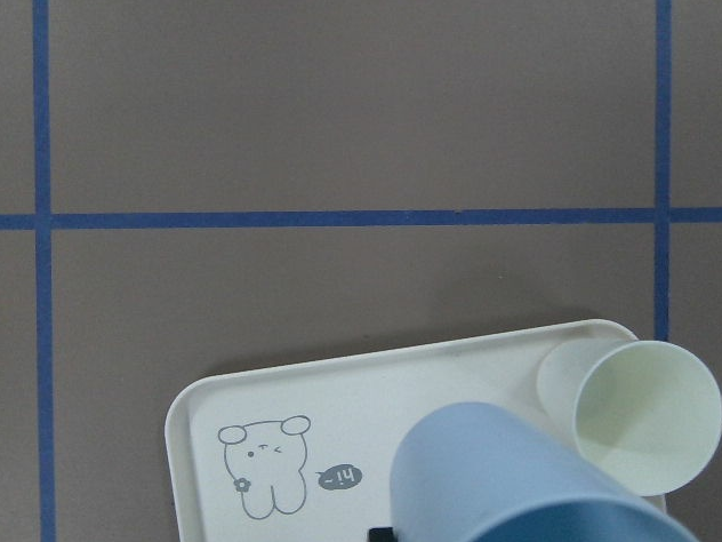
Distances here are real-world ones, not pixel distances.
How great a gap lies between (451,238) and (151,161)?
199mm

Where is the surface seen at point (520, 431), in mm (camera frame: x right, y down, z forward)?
(58, 58, 193)

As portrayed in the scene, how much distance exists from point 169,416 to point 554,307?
0.254m

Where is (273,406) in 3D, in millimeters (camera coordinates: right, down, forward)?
(-56, 87, 340)

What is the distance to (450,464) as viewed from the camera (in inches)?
5.93

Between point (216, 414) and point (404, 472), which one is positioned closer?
point (404, 472)

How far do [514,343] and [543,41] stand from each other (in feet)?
0.640

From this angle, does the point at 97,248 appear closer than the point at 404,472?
No

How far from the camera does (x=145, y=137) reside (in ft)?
1.117

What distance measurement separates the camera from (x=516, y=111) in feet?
1.125

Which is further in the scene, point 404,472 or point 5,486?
point 5,486

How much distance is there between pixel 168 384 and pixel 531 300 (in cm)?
24.1

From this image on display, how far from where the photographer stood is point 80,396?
1.121ft

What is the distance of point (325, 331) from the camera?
34.3 cm

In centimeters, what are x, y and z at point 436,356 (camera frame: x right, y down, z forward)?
(4.9, 5.5, 34.1)

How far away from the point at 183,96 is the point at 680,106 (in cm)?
32.1

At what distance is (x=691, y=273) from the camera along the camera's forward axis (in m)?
0.346

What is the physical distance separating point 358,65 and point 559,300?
0.199m

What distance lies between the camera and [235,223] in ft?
1.123

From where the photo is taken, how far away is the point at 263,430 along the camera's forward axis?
34.1 cm

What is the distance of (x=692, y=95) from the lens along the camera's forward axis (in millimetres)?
344
